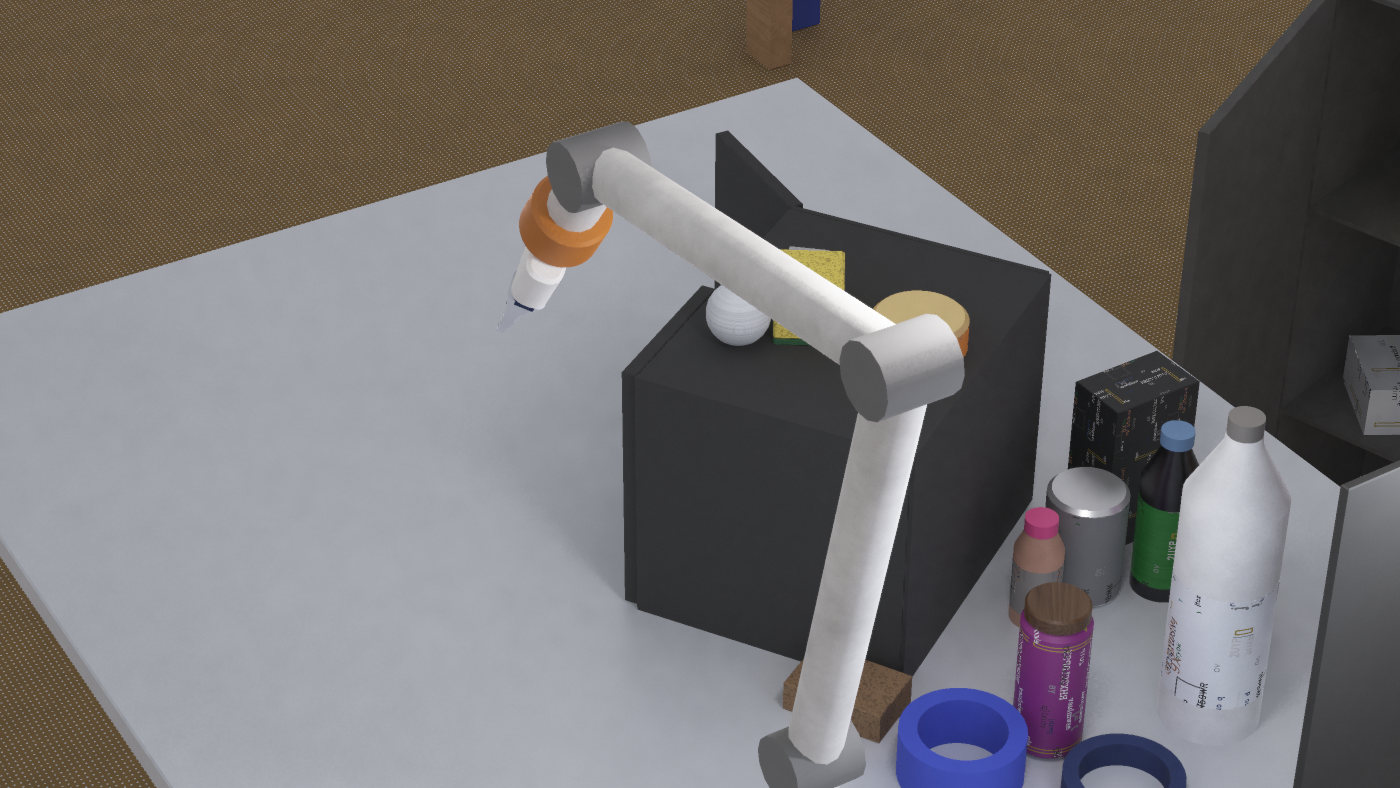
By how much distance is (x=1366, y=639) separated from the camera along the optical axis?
7.011ft

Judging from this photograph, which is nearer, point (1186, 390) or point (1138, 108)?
point (1186, 390)

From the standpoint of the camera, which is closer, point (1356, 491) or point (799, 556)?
point (1356, 491)

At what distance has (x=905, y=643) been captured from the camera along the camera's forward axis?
8.283 ft

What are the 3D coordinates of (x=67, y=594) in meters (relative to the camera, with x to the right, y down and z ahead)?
(-0.573, 0.182, 2.662)

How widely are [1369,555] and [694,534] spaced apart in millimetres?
680

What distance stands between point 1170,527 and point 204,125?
117.48 inches

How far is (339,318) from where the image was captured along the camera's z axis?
3.039 m

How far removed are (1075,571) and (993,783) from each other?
0.930 ft

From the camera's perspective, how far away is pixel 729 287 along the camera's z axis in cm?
203.9

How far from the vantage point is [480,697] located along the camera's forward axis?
8.354 feet

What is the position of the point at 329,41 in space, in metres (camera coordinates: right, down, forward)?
(-0.692, -0.659, 5.491)

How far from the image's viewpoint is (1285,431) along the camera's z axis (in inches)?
157.21

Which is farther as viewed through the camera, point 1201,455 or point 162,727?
point 1201,455

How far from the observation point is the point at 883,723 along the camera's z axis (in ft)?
8.178

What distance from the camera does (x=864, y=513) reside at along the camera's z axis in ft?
6.481

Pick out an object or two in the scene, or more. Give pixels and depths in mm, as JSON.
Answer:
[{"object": "ball", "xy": [734, 318], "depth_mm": 2507}]

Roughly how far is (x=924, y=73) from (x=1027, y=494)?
2722mm
